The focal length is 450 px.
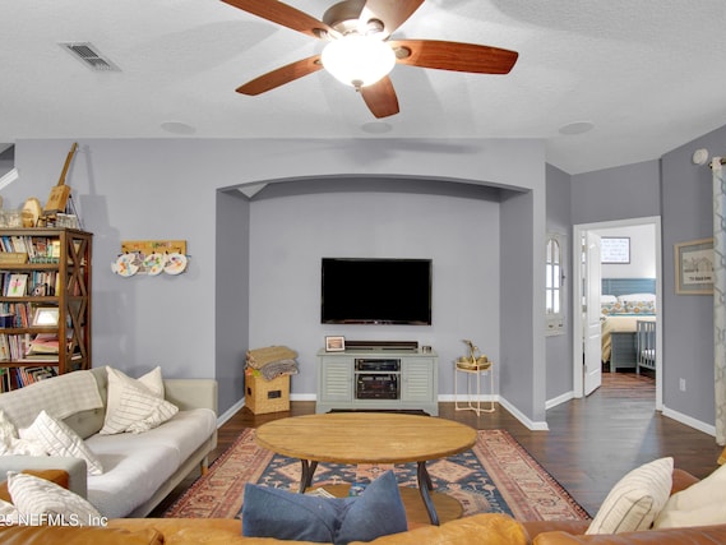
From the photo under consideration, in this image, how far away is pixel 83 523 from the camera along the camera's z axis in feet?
4.18

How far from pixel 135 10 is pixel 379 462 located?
2.52 m

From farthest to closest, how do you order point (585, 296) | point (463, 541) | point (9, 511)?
1. point (585, 296)
2. point (9, 511)
3. point (463, 541)

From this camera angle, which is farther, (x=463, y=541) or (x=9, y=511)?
(x=9, y=511)

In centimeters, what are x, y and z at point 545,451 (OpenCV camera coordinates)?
(144, 140, 351)

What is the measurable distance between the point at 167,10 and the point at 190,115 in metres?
1.41

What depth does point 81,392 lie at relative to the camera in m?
2.72

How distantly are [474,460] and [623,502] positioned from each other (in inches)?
88.1

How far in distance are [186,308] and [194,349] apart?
372mm

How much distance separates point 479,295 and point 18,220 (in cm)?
434

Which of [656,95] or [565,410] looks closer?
[656,95]

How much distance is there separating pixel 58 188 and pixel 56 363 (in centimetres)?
145

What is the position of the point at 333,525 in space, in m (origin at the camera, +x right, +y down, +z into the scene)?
(-0.07, 0.63, 1.12)

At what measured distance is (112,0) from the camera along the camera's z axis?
2.18 meters

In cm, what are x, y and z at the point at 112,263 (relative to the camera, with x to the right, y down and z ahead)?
(-223, -8, 409)

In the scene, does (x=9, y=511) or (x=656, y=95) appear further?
(x=656, y=95)

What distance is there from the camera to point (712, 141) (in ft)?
12.9

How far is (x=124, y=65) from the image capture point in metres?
2.81

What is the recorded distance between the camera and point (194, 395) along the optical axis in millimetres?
3220

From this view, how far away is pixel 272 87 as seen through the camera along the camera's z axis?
2308 mm

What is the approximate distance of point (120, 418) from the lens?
9.05ft

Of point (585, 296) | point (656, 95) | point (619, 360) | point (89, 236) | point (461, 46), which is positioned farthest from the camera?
point (619, 360)

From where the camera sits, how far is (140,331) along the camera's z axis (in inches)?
161
